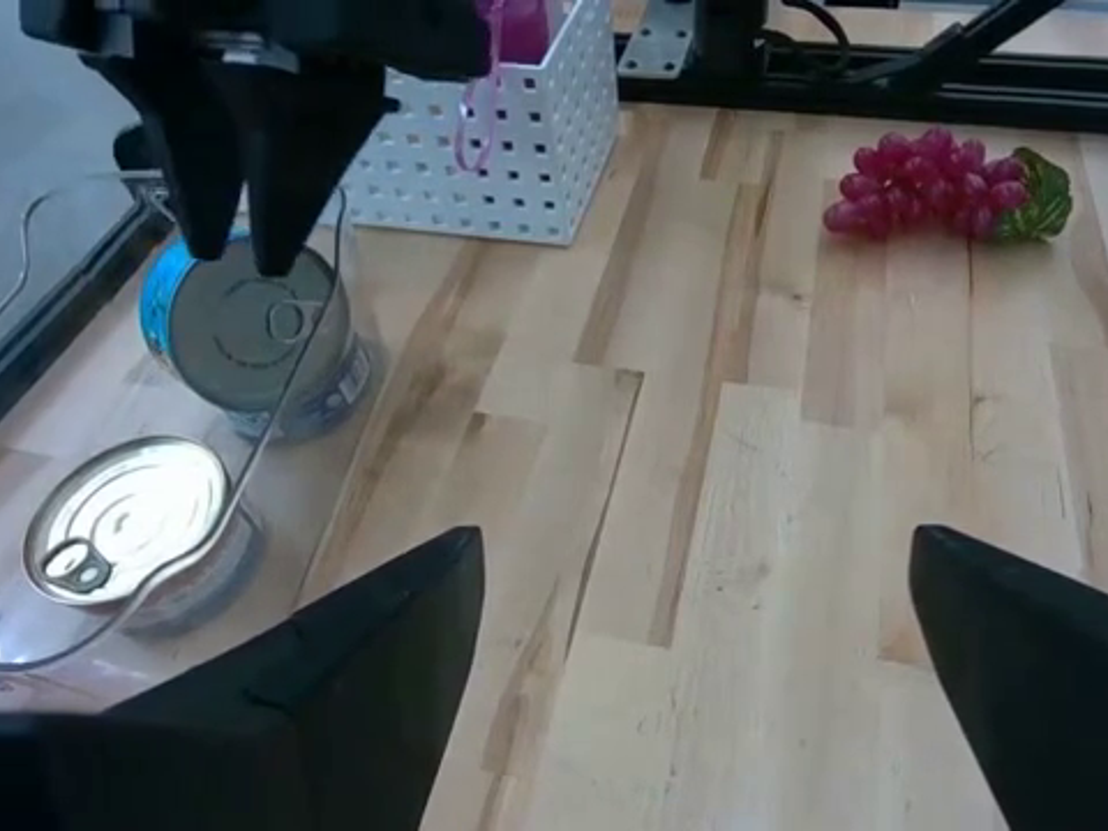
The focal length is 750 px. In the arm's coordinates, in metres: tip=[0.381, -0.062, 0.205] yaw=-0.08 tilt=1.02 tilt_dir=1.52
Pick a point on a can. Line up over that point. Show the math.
Can: at (132, 518)
Where the gripper would land: below the image
Error right in the image: about -0.242 m
Error up in the image: about 0.117 m
Image right, in the arm's axes = (cos(yaw), sin(yaw)) = (cos(-0.08), sin(-0.08)) = (0.997, -0.080)
Image up, in the arm's axes = (-sin(yaw), cos(yaw)) = (0.080, 0.997)
Move = error right * image right + error up * image up = -0.242 * (0.997, -0.080) + 0.117 * (0.080, 0.997) = (-0.232, 0.136) m
Goal = tip + move = (0.381, -0.062) + (-0.232, 0.136) = (0.149, 0.074) m
Length of the move = sqrt((-0.232)^2 + 0.136^2) = 0.269 m
Lined up before the move (within 0.02 m)? 0.269 >= 0.02, so no
